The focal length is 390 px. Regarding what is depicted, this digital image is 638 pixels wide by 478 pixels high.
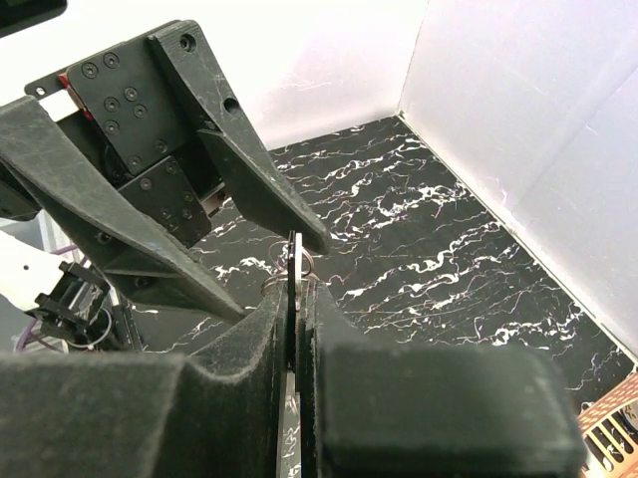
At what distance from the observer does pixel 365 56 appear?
0.835 m

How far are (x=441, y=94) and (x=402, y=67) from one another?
0.390 feet

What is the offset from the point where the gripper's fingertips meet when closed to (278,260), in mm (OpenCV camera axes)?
(-65, 15, 547)

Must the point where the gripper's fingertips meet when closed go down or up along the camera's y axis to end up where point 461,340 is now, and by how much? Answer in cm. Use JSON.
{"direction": "down", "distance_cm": 14.3}

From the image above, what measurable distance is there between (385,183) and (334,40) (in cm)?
30.2

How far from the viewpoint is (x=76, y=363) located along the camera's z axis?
33mm

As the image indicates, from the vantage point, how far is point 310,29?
28.49 inches

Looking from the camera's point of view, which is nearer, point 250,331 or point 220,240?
point 250,331

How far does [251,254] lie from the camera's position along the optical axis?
0.699 metres

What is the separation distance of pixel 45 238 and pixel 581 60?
3.061 feet

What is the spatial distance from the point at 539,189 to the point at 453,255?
205 mm

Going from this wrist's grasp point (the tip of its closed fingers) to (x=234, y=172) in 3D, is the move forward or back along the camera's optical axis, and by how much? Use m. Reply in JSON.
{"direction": "forward", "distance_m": 0.043}

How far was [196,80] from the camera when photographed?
0.577ft

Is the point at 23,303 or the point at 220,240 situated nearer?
the point at 23,303

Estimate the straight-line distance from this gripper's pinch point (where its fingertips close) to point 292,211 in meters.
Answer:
0.044

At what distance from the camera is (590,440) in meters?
0.030

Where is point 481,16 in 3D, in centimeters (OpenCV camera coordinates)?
(30.2, -42.1, 72.2)

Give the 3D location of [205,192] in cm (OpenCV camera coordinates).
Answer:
(-6.3, -2.8, 21.6)

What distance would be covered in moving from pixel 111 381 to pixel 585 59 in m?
0.770

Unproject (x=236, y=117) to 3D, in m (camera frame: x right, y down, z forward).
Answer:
(-0.039, -0.059, 0.184)

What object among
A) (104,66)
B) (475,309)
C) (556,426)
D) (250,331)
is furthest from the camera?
(475,309)

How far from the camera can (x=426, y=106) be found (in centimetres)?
91.6

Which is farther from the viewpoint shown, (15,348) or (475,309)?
(475,309)

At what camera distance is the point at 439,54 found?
0.835 m

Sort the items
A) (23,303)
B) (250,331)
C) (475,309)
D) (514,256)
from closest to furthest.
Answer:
(250,331) < (23,303) < (475,309) < (514,256)

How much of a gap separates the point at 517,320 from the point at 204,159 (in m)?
0.640

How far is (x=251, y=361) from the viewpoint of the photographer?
0.226 feet
